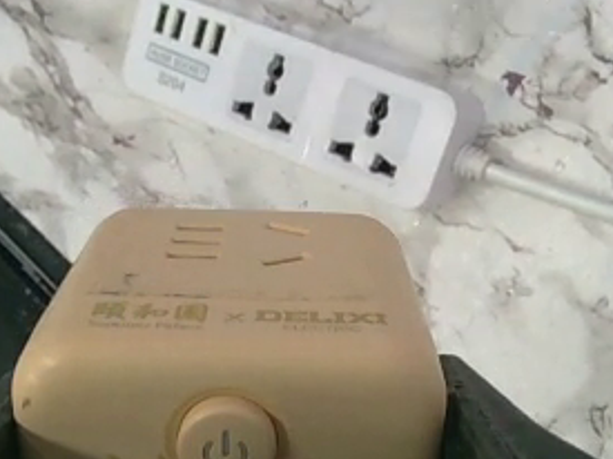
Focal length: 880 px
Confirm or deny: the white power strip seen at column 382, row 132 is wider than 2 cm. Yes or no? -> yes
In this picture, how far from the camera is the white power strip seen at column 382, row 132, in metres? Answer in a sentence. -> The white power strip seen at column 382, row 132 appears at a camera distance of 0.34 m.
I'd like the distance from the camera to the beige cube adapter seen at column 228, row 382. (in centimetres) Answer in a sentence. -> From where the picture was taken, the beige cube adapter seen at column 228, row 382 is about 11 cm away.
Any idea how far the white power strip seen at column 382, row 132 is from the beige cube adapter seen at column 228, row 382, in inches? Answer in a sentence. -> distance from the white power strip seen at column 382, row 132 to the beige cube adapter seen at column 228, row 382 is roughly 10 in
